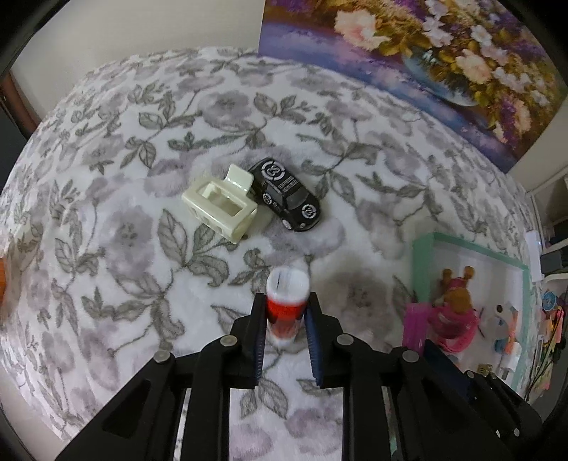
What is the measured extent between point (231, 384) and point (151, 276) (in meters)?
0.129

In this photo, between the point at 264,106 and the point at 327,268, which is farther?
the point at 264,106

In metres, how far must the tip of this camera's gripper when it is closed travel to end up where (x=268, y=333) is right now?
0.046

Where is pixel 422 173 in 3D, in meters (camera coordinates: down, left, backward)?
(-0.087, -0.174, -0.221)

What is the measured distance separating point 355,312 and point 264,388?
97mm

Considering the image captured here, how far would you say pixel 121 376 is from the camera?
4.96 inches

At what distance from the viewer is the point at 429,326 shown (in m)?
0.142

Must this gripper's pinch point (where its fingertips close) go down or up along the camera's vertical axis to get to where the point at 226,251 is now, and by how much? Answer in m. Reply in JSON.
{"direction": "up", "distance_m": 0.029}

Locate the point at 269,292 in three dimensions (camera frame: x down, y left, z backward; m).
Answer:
(0.023, 0.006, -0.099)

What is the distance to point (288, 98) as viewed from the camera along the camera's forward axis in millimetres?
234

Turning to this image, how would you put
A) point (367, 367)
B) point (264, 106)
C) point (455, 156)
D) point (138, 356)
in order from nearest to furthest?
point (367, 367)
point (138, 356)
point (264, 106)
point (455, 156)

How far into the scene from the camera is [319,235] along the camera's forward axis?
0.608 ft

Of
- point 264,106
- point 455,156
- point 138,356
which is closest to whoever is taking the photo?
point 138,356

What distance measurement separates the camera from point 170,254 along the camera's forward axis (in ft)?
0.540

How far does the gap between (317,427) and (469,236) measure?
0.934 ft

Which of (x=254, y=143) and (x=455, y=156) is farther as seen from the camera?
(x=455, y=156)

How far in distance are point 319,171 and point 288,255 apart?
8.9cm

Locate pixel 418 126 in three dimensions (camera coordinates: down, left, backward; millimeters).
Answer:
(-186, -214, -258)

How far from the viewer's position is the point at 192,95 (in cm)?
22.2

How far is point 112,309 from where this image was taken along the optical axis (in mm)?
143

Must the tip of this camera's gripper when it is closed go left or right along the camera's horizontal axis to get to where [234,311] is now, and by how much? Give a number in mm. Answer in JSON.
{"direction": "left", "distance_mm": 37}

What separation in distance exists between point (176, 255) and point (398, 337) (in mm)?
208

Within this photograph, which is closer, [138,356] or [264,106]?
[138,356]

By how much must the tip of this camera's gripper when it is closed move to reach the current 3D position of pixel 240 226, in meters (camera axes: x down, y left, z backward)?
(-0.047, 0.030, -0.024)

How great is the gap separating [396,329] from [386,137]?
22.6 centimetres

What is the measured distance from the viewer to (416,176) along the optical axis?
0.715 ft

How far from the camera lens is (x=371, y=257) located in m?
0.186
